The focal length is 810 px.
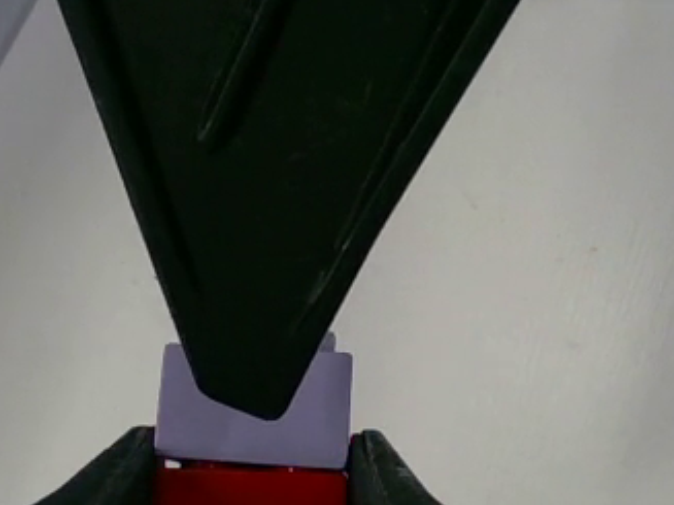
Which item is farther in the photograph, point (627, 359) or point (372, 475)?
point (627, 359)

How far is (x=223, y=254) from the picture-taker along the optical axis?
0.10 m

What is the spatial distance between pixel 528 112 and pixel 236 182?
40.5 centimetres

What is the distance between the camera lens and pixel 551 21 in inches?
19.71

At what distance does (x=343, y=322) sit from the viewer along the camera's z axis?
0.45 m

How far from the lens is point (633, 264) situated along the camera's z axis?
0.41 m

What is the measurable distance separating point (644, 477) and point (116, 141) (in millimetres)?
336

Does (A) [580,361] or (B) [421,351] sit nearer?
(A) [580,361]

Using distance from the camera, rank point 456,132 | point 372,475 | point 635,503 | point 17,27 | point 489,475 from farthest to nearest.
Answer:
point 17,27 > point 456,132 > point 489,475 > point 635,503 > point 372,475

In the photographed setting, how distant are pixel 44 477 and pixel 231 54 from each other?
0.42 m

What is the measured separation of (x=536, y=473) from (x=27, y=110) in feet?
1.48

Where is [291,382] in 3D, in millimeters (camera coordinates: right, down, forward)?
(-6, 17, 104)

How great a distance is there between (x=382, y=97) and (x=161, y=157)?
1.01 inches

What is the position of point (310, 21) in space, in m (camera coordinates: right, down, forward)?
(-0.003, -0.024, 0.090)

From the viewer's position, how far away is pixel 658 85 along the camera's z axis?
45.9cm

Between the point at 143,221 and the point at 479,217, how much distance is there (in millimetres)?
369

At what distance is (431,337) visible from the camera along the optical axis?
0.43 meters

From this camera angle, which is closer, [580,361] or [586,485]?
[586,485]

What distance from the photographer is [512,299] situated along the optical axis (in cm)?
42.4

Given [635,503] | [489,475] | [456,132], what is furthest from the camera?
[456,132]

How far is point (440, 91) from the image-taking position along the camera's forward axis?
93 millimetres

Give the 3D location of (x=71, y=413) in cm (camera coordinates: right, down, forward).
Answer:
(-16.0, 9.6, 46.9)

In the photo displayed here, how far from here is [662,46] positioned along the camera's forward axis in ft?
1.54
